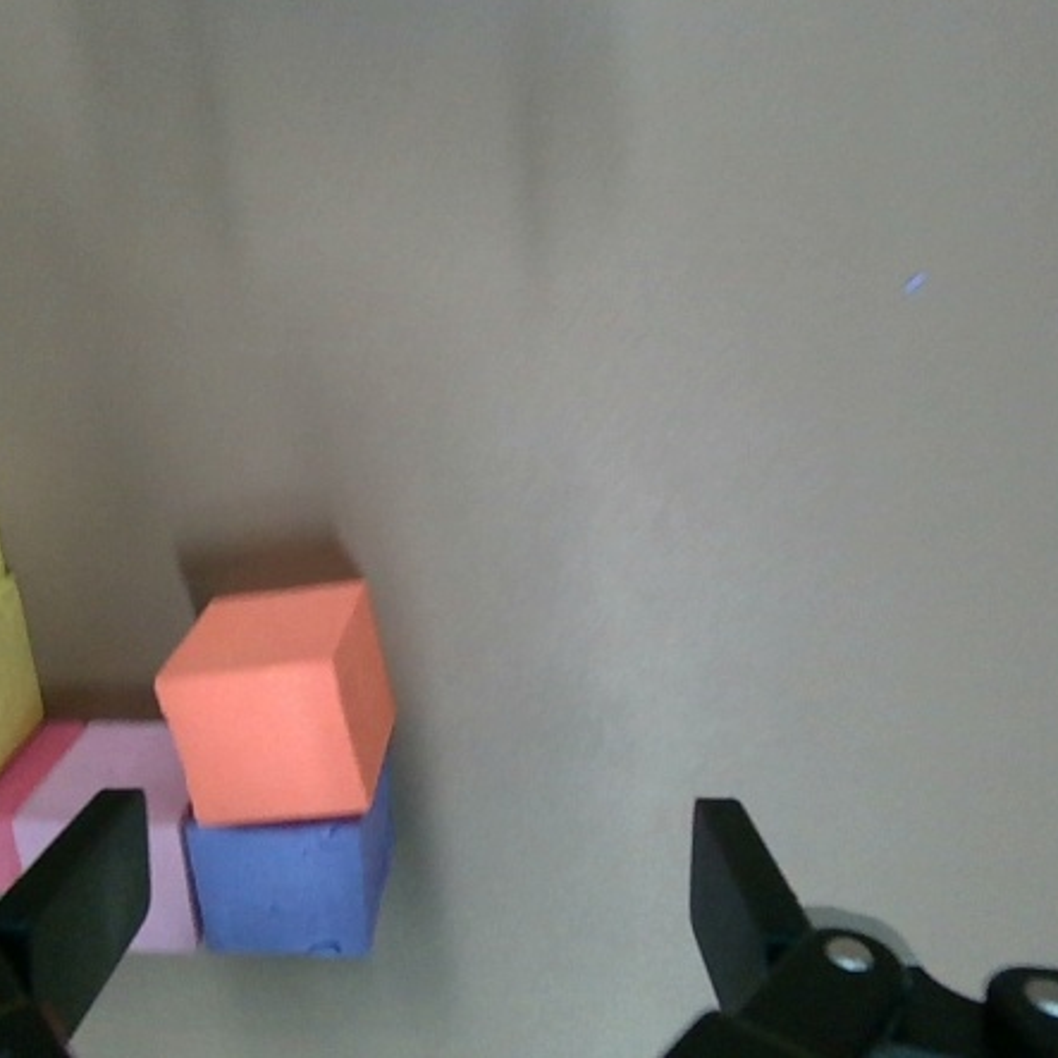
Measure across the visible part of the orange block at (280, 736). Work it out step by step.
Real span ~ 8.2 cm
Edge pixels: (262, 592), (291, 820)
Span in the image = sqrt((291 - 262)**2 + (820 - 592)**2) = 230 px
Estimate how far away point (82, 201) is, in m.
0.31
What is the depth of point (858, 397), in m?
0.32
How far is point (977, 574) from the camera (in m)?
0.34
